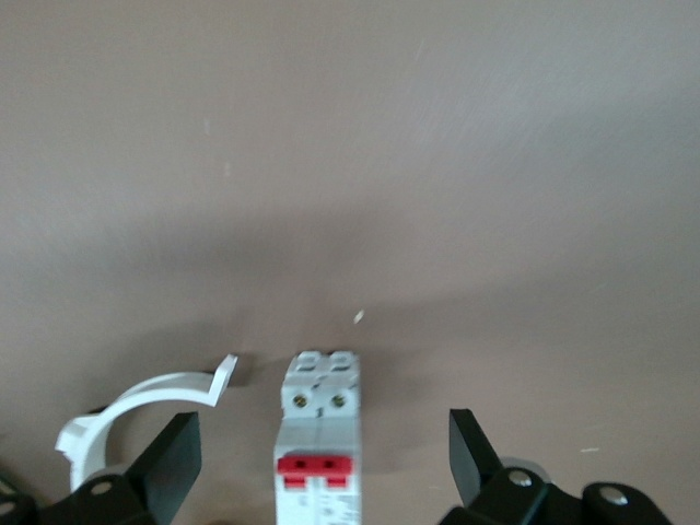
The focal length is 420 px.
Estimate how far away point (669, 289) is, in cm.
22.6
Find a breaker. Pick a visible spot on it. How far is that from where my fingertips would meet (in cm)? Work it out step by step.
Where the fingertips would meet: pixel (324, 418), depth ≈ 16.4 cm
Breaker: pixel (319, 438), depth ≈ 18.1 cm
Ahead = object depth − fingertip depth = 18.1 − 16.4 = 1.7 cm
Right of the fingertips ≈ -0.3 cm
Down from the fingertips ≈ 1.5 cm
Distance = √(ahead² + right² + down²) = √(1.7² + (-0.3)² + 1.5²) = 2.3 cm
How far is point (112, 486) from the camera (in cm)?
10.4
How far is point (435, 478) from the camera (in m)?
0.25
